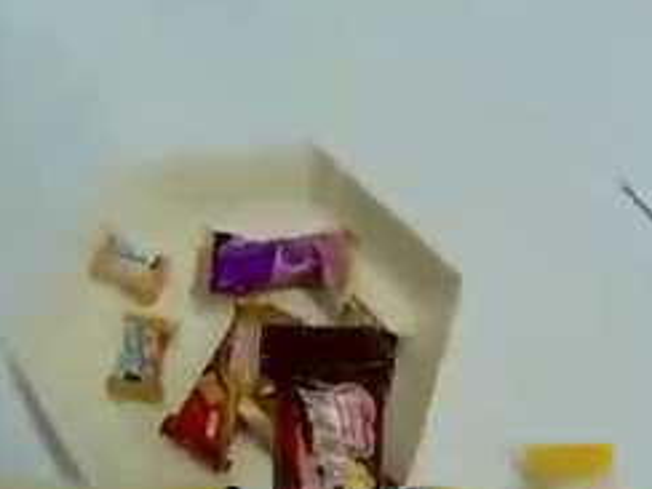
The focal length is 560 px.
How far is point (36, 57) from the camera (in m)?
0.404
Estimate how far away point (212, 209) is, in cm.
31.3
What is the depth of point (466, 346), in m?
0.286
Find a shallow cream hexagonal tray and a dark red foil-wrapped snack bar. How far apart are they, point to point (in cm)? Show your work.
Shallow cream hexagonal tray: at (164, 204), depth ≈ 30.6 cm
Dark red foil-wrapped snack bar: at (330, 375), depth ≈ 14.7 cm
Difference in the image plane ≈ 10.8 cm
Depth difference = 30.6 - 14.7 = 15.9 cm
Distance = √(difference in the image plane² + depth difference²) = √(10.8² + 15.9²) = 19.2 cm
